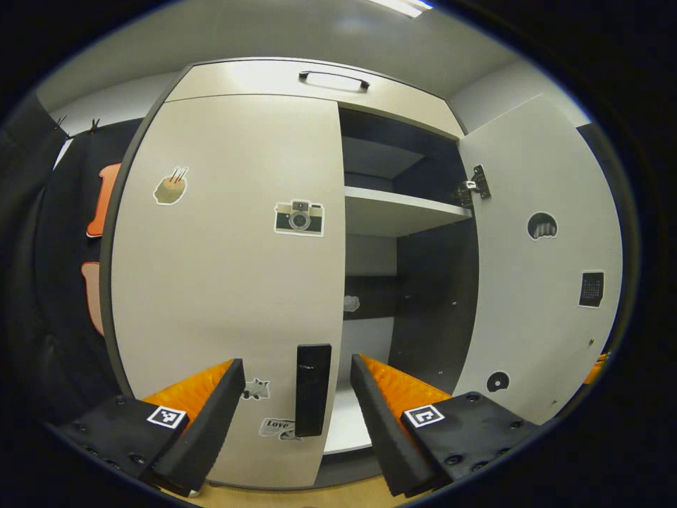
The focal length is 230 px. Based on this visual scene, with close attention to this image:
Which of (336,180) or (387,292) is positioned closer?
(336,180)

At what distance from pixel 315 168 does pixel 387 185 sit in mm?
405

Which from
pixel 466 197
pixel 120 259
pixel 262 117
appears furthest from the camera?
pixel 466 197

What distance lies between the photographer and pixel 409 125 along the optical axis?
32.5 cm

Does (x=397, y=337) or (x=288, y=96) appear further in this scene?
(x=397, y=337)

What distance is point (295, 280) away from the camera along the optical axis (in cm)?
20.9

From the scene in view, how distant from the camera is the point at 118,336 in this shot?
13.9 centimetres

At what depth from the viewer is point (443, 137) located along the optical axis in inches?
13.77

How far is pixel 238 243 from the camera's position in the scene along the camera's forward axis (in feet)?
0.643

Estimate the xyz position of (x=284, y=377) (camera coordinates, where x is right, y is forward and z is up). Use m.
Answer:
(-0.050, 0.197, -0.145)

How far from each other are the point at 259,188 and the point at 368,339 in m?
0.478

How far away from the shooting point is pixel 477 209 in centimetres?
31.9

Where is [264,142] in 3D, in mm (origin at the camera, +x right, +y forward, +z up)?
(-78, 216, 145)

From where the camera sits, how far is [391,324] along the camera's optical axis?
54.8 cm

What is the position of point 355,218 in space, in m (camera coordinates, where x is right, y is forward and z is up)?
(0.030, 0.386, 0.069)

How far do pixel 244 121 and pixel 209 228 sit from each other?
0.159 m

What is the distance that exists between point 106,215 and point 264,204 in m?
0.190

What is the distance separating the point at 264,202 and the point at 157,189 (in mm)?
123

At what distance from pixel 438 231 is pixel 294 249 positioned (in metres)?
0.331

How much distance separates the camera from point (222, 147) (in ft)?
0.658

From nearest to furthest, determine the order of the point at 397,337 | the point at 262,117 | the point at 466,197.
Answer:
the point at 262,117, the point at 466,197, the point at 397,337

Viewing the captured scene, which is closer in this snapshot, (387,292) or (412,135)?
(412,135)

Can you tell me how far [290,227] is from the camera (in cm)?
21.3
